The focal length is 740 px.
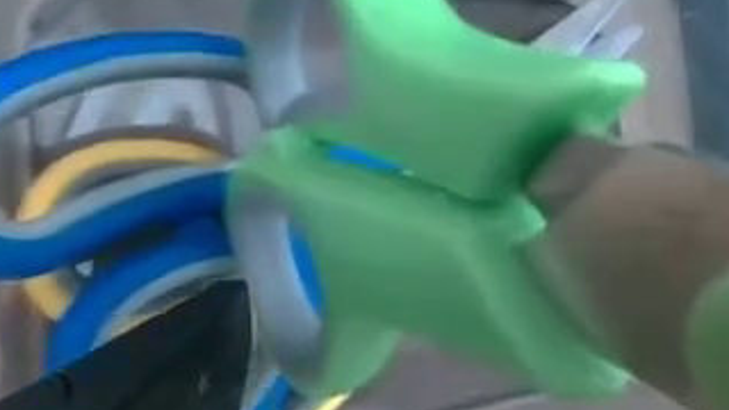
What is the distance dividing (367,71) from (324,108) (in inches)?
0.52

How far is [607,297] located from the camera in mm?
62

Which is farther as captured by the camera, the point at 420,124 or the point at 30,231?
the point at 30,231

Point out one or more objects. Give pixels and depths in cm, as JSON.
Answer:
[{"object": "green scissors", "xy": [408, 201], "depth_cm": 7.9}]

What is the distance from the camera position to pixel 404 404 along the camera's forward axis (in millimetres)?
195

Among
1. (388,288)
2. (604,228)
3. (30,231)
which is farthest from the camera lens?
(30,231)

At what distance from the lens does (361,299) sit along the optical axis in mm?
89

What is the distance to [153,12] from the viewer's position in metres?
0.181

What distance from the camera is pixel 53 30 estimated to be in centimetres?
17.1

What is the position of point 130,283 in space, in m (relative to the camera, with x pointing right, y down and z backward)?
(-0.037, 0.013, -0.120)

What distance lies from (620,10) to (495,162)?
20.4cm

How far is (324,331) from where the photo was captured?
10.0 cm

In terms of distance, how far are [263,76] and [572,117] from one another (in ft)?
0.163

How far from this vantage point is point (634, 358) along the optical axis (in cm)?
6.1

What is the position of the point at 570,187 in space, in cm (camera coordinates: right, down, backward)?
(1.8, -0.2, -6.5)

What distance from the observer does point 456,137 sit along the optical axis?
71 millimetres
